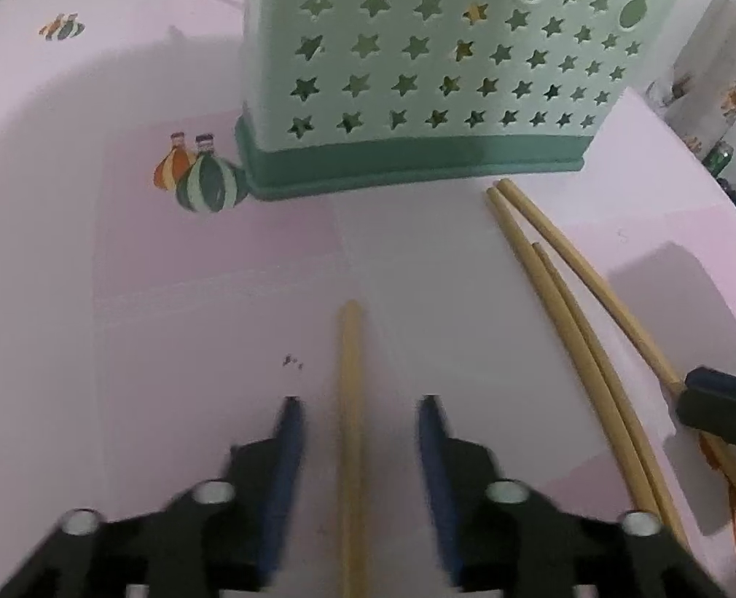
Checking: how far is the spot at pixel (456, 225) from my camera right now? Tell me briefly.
The depth of the spot at pixel (456, 225) is 18.5 cm.
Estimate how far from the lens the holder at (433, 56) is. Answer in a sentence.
From the lens, the holder at (433, 56) is about 14.0 cm away.
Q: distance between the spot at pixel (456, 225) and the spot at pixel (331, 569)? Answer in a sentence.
The estimated distance from the spot at pixel (331, 569) to the spot at pixel (456, 225) is 14.0 cm.
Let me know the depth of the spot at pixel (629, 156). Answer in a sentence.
The z-distance from the camera to the spot at pixel (629, 156) is 25.6 cm.
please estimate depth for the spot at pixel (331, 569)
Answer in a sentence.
From the viewpoint of this photo, the spot at pixel (331, 569) is 10.9 cm away.
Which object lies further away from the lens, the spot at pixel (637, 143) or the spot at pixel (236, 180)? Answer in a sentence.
Seen from the camera, of the spot at pixel (637, 143) and the spot at pixel (236, 180) the further one is the spot at pixel (637, 143).
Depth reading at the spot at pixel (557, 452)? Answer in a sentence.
The distance from the camera to the spot at pixel (557, 452) is 14.0 cm.
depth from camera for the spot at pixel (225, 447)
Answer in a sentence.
Seen from the camera, the spot at pixel (225, 447) lies at a depth of 12.1 cm.
